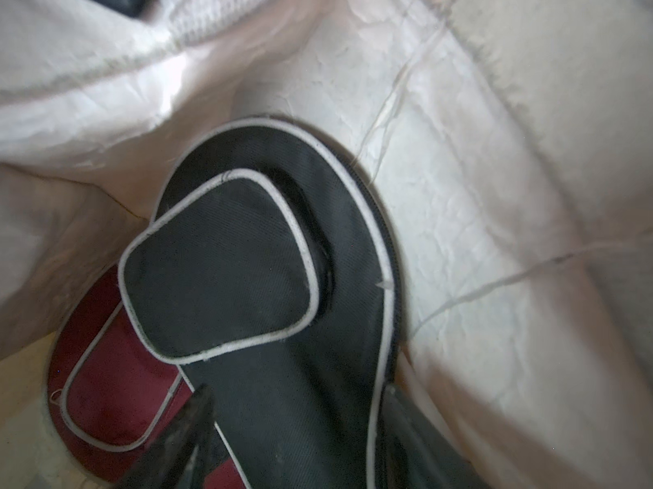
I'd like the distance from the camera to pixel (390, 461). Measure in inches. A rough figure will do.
about 4 in

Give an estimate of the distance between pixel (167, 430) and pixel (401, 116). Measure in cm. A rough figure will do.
about 11 cm

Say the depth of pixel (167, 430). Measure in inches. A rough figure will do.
about 3 in

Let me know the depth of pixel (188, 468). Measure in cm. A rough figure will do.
about 7 cm

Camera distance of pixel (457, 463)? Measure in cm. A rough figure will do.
about 7 cm

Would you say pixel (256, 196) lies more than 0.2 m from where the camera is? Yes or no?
no

